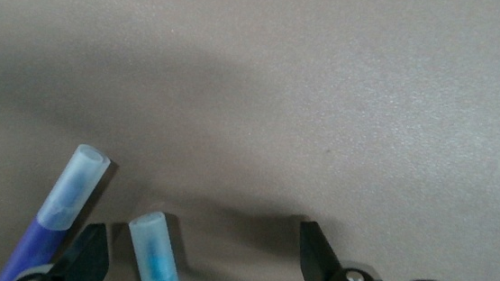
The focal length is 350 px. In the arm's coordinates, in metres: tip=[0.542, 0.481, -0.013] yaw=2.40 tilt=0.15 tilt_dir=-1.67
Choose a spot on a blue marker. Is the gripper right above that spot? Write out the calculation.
Blue marker: at (85, 169)
Where the gripper would land: (203, 230)
Error right in the picture ~ -0.046 m
Error up in the picture ~ 0.032 m
Picture right, in the arm's axes = (cos(yaw), sin(yaw)) = (cos(2.40), sin(2.40)) = (-0.737, 0.675)
Picture up, in the arm's axes = (-sin(yaw), cos(yaw)) = (-0.675, -0.737)
Move = error right * picture right + error up * picture up = -0.046 * (-0.737, 0.675) + 0.032 * (-0.675, -0.737) = (0.012, -0.055) m
Target = tip + move = (0.542, 0.481) + (0.012, -0.055) = (0.554, 0.426) m
Length of the move = sqrt(0.012**2 + (-0.055)**2) = 0.056 m
Lined up (within 0.02 m)? 0.056 >= 0.02, so no
